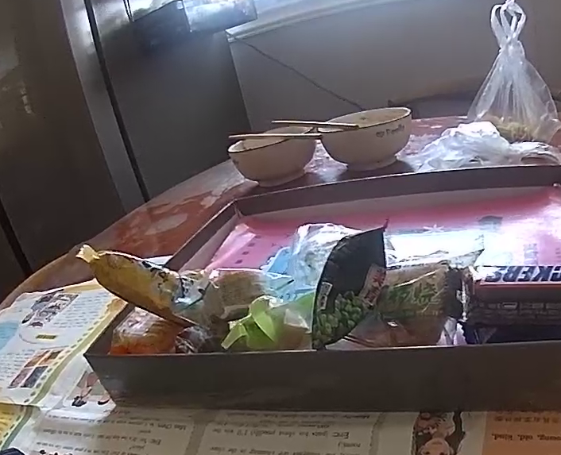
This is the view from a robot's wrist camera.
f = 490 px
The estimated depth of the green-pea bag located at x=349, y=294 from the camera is 0.7 ft.
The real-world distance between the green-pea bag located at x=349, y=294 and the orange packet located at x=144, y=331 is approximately 0.5 ft.
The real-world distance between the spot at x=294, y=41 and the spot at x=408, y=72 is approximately 1.2 ft.
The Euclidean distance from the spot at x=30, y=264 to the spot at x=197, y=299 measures 3.9 ft.
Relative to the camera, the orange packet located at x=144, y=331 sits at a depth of 1.0 ft.
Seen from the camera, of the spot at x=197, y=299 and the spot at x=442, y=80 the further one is the spot at x=442, y=80.
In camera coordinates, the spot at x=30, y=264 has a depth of 4.2 ft.
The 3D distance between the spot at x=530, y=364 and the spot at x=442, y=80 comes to 4.3 ft.
